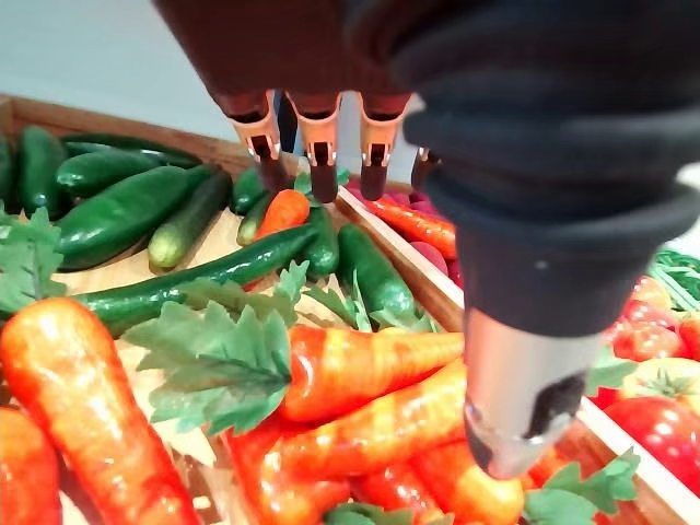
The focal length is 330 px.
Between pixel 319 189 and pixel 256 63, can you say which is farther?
pixel 319 189

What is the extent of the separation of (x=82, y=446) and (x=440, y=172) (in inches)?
6.41

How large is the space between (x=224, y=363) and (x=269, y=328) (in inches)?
0.91

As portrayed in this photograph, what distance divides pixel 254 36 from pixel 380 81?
0.029m

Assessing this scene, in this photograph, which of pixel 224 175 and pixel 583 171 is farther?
pixel 224 175

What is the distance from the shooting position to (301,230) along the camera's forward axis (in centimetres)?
34.1

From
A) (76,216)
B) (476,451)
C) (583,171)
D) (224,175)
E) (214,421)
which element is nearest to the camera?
(583,171)

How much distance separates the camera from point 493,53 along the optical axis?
48 millimetres

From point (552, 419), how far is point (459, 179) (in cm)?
6.1

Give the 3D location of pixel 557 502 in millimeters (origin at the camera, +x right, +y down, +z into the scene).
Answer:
(87, 101, 145)

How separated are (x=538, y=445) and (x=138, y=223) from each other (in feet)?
1.195

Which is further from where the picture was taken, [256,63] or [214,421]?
[214,421]

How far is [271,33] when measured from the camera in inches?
2.67

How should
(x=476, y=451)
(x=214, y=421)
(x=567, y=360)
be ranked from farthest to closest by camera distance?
(x=214, y=421) > (x=476, y=451) > (x=567, y=360)

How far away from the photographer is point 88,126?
44.3 centimetres

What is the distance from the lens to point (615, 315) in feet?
0.220

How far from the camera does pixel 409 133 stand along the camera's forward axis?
0.067 meters

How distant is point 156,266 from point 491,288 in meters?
0.332

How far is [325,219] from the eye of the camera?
1.262 feet

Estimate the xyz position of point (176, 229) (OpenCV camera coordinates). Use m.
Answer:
(-0.183, -0.044, 0.333)

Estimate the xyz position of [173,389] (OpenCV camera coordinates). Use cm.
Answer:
(-7.9, 5.0, 14.0)

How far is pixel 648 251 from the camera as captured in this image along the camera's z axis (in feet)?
0.190

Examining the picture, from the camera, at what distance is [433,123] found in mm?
61
